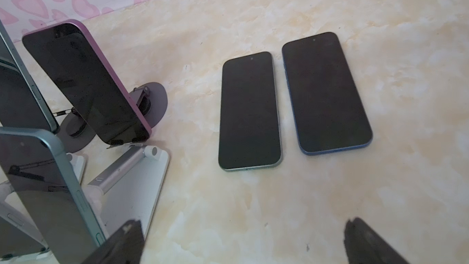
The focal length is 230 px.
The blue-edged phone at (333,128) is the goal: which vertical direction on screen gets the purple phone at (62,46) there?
Down

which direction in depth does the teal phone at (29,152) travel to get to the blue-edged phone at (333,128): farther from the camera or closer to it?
Farther

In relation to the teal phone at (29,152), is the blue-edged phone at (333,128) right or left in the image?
Right

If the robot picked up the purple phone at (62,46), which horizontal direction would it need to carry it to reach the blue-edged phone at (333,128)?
Right

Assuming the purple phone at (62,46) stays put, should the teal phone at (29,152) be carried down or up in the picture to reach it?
Up

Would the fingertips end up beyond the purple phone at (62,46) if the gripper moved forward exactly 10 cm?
No

